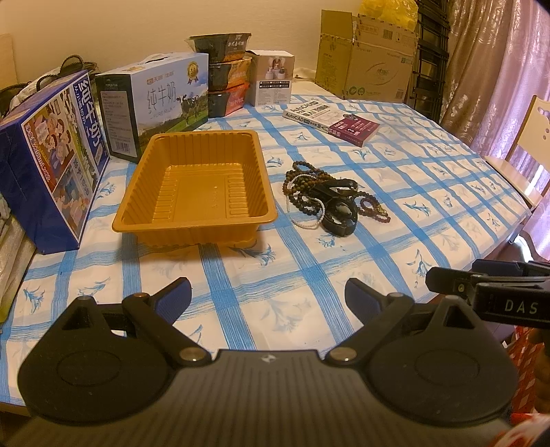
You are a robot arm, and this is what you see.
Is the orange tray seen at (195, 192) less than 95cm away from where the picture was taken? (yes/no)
yes
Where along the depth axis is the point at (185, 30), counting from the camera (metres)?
0.960m
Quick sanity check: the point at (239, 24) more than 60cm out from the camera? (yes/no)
yes
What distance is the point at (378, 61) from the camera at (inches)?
34.5in
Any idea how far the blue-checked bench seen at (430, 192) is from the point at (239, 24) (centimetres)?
118.4cm
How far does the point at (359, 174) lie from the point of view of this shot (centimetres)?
52.2cm
